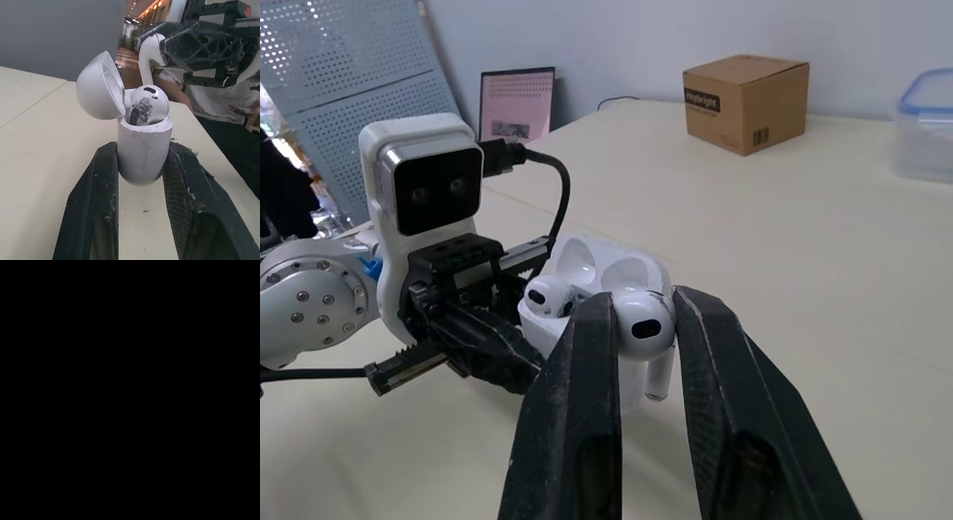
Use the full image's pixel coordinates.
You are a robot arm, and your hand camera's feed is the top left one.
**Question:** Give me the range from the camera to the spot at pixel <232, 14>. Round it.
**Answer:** 14 cm

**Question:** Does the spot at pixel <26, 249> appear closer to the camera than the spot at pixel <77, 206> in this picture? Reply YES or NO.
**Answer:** NO

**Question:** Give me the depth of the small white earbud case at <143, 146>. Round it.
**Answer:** 8 cm

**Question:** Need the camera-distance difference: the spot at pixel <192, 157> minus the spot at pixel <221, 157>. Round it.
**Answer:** -32 cm

